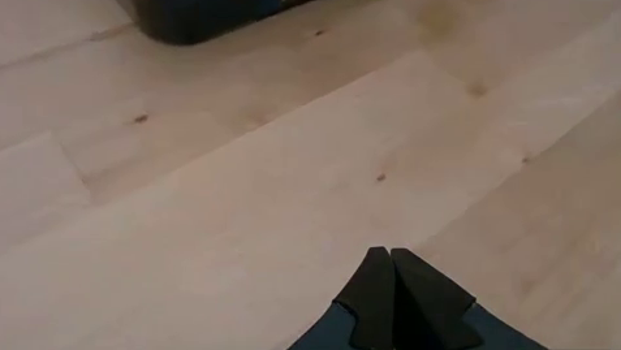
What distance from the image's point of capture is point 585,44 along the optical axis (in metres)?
0.284

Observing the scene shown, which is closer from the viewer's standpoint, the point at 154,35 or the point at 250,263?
the point at 250,263

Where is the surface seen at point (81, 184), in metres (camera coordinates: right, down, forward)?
(-0.098, 0.004, 0.189)

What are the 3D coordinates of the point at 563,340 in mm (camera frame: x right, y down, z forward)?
(112, 74, 175)

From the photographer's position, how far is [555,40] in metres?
0.281

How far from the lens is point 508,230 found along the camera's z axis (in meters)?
0.200

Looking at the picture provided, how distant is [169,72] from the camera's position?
226mm

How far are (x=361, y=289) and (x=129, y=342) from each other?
119 mm

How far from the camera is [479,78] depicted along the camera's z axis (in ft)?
0.829

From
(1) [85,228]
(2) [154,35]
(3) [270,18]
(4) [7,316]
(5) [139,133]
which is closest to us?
(4) [7,316]

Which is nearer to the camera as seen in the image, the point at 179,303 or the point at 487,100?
the point at 179,303

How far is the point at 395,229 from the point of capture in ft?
0.636

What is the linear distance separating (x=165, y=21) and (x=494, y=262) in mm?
201

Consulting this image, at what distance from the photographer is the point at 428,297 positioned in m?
0.072

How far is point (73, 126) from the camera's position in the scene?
0.666 ft

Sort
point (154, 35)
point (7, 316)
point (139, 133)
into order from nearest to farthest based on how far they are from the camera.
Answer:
point (7, 316)
point (139, 133)
point (154, 35)

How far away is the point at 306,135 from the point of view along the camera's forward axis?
0.216 metres

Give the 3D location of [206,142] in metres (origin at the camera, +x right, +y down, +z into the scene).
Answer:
(-0.049, -0.015, 0.207)

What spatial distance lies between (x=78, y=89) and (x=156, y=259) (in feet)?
0.322

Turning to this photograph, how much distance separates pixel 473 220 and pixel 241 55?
151mm

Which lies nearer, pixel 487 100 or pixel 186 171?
pixel 186 171

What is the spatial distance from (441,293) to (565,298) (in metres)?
0.151

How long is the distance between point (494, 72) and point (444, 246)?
128 millimetres
